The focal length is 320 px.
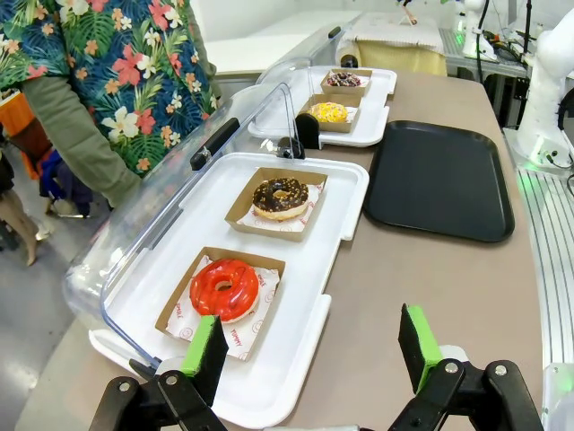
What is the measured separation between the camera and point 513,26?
190.2 cm

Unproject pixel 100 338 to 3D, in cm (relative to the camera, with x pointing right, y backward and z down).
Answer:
(-27.1, -38.2, 14.9)

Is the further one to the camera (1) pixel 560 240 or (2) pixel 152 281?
(1) pixel 560 240

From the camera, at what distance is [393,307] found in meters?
0.397

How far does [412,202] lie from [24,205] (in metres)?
3.468

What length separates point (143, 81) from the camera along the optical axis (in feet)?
1.809

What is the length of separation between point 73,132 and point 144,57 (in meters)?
0.208

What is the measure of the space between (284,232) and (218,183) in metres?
0.221

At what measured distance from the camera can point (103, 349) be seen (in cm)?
36.9

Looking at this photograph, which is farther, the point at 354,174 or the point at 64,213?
the point at 64,213

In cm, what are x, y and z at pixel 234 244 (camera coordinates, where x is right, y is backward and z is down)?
(-9.2, -49.9, 1.9)

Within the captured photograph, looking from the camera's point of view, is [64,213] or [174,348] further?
[64,213]

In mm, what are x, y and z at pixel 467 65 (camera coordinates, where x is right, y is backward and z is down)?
(1071, -1611, -1022)

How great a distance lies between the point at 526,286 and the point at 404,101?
0.613 m

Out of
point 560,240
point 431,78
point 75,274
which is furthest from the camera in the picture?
point 431,78

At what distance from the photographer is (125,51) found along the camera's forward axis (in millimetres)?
496

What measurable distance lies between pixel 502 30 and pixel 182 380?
10.246 ft

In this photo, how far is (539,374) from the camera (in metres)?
0.291

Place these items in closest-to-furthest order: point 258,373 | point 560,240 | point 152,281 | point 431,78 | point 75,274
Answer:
point 75,274, point 258,373, point 152,281, point 560,240, point 431,78

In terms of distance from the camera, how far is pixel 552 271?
0.538 metres

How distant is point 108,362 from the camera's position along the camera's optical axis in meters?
0.383

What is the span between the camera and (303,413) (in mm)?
319

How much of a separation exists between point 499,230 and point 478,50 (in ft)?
5.661
